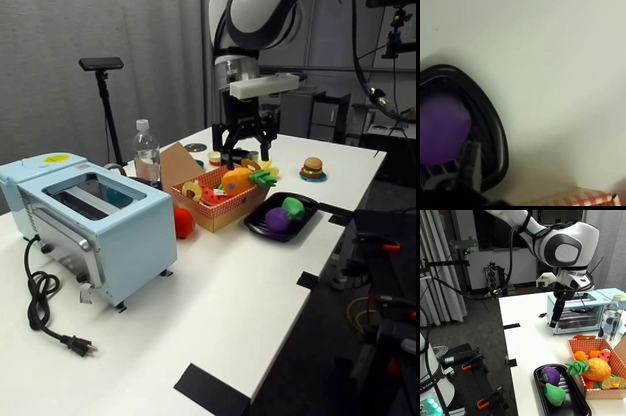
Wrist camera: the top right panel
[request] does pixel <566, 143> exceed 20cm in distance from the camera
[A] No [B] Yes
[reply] B
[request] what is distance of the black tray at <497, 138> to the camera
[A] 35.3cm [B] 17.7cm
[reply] A
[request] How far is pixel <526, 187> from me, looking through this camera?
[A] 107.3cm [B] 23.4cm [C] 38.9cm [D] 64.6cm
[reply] C
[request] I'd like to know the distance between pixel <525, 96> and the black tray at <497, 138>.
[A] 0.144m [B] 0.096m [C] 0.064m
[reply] C
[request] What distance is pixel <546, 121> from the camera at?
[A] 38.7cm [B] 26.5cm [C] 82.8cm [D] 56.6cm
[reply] A
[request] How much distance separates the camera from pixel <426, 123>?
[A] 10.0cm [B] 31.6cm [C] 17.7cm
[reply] B
